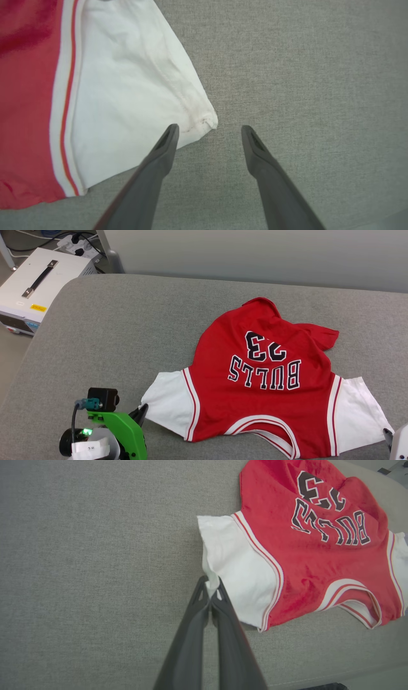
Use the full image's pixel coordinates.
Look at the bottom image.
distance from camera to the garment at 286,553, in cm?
21.3 cm
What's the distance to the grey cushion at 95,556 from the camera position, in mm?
175 mm
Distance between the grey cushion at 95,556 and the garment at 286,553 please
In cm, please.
24.0 cm
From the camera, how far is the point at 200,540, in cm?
20.4 cm
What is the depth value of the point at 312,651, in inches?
8.0 in
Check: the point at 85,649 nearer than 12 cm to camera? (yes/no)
no
